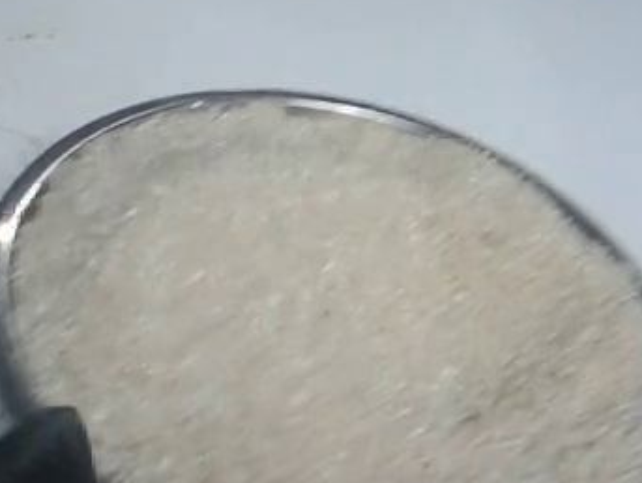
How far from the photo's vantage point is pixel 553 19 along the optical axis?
0.63 meters

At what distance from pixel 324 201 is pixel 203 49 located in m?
0.18

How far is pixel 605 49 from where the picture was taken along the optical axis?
609mm

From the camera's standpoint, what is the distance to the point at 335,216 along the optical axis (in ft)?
1.09

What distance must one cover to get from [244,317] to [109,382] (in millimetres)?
48

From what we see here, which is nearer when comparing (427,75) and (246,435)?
(246,435)

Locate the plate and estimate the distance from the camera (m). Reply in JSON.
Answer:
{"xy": [2, 229], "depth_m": 0.282}

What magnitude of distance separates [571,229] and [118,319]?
7.54 inches

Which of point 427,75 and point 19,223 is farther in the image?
point 427,75

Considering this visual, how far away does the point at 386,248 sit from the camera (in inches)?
13.30

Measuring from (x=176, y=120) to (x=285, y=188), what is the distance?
5.3 centimetres

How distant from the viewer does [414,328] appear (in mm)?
317

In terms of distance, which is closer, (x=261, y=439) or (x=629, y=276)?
(x=261, y=439)

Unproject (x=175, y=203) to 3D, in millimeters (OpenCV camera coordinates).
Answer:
(-45, -12, 292)

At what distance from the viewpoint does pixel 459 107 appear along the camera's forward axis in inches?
19.61

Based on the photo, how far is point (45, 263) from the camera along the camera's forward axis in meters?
0.27

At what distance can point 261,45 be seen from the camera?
1.625 feet

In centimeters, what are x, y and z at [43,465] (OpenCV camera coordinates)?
(-2.8, 2.3, 9.7)
